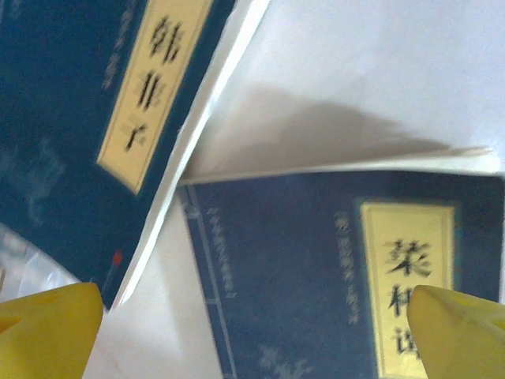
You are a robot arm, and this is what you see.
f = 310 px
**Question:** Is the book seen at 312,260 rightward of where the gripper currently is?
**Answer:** Yes

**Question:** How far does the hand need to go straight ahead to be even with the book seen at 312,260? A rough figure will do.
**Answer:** The book seen at 312,260: 4 cm.

